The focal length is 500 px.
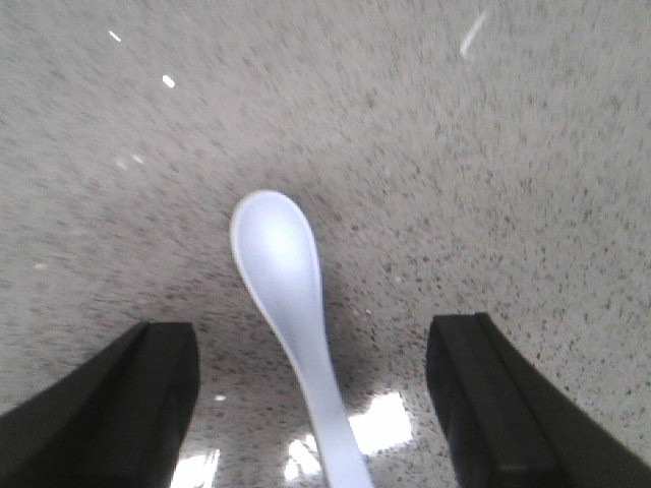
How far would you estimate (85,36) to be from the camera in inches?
10.48

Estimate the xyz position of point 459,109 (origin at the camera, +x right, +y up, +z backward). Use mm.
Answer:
(79, 62, -274)

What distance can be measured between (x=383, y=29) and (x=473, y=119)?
71 millimetres

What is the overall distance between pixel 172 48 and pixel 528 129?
196 mm

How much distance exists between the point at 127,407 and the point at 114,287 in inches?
6.44

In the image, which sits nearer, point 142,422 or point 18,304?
point 142,422

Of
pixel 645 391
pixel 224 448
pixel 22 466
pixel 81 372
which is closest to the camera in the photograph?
pixel 22 466

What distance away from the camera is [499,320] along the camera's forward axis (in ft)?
0.809

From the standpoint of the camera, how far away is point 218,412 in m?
0.225

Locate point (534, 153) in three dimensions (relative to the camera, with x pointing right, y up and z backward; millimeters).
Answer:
(118, 38, -271)

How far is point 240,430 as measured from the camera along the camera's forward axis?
8.84 inches

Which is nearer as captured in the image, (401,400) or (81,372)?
(81,372)

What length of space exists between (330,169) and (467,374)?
17.8cm

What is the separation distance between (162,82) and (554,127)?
212 mm

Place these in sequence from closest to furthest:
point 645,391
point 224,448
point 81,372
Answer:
1. point 81,372
2. point 224,448
3. point 645,391

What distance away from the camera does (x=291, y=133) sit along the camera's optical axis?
26.1cm

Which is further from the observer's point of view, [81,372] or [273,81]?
[273,81]

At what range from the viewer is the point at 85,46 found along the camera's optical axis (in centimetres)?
26.5

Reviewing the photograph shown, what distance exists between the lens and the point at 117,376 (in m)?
0.089

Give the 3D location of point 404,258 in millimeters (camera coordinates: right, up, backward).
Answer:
(45, -18, -250)

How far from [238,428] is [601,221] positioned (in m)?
0.209

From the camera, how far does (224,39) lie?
272 millimetres

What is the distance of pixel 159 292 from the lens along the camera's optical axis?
236mm
